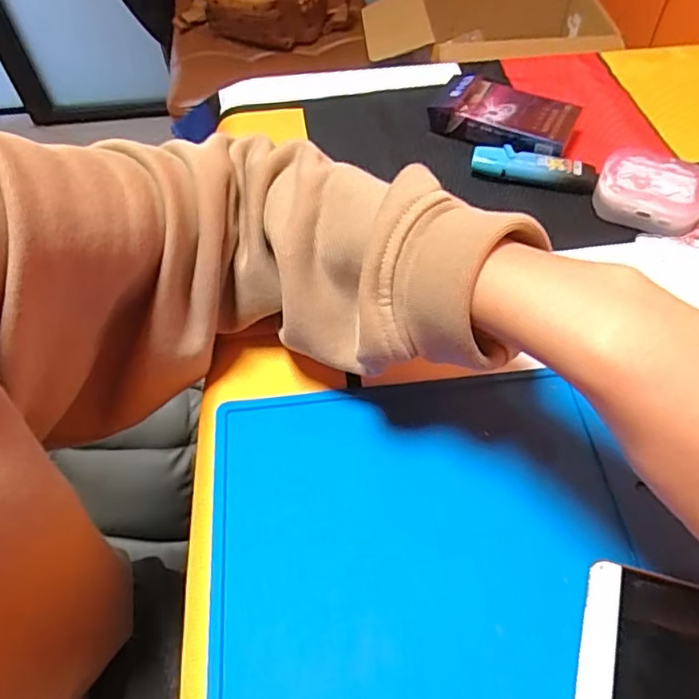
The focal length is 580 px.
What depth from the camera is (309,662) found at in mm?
238

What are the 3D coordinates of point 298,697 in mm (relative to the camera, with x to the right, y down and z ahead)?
(-20, 139, 231)

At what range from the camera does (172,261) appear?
26.5 cm

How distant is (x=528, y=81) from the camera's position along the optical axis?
47.2 cm

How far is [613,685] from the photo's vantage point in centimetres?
22.4

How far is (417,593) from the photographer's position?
0.254 m

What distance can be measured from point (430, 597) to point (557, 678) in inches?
2.27

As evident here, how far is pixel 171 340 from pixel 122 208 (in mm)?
71

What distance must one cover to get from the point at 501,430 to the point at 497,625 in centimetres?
9.0

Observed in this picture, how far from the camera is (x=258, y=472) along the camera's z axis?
28.8cm

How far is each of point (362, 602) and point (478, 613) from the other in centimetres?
5.0

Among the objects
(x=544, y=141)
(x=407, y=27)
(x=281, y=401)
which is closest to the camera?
(x=281, y=401)

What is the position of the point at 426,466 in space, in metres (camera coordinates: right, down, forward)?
(0.038, 0.058, 0.285)

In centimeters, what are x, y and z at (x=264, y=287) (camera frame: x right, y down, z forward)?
(-4.2, -3.1, 28.9)

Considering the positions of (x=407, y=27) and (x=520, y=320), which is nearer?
(x=520, y=320)

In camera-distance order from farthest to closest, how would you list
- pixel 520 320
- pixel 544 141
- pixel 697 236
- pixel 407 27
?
pixel 407 27 → pixel 544 141 → pixel 697 236 → pixel 520 320

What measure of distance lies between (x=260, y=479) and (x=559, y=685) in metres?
0.156

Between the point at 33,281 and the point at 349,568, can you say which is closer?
the point at 33,281

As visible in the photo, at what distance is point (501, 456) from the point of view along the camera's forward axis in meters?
0.284

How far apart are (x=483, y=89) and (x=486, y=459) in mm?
294

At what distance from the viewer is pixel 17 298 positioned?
0.210 meters

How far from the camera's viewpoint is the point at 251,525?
27.5cm

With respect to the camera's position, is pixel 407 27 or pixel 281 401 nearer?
pixel 281 401
